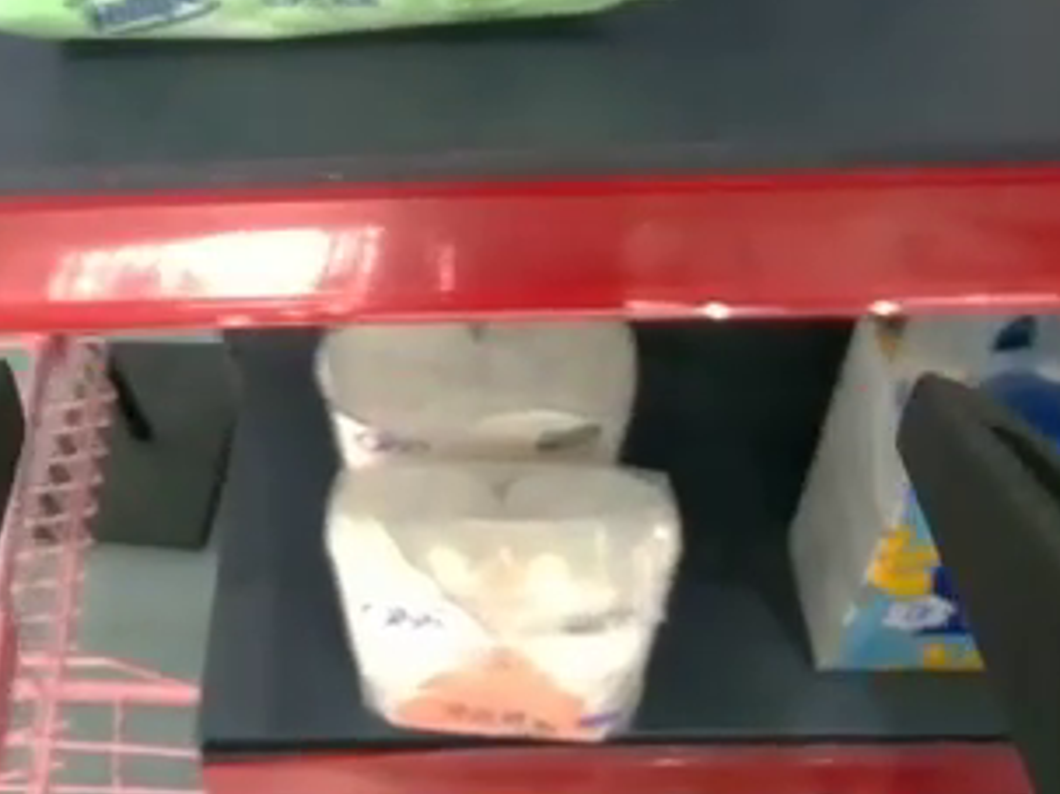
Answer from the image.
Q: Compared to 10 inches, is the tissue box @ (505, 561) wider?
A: No.
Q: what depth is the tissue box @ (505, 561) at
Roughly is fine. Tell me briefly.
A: The depth of the tissue box @ (505, 561) is 56 centimetres.
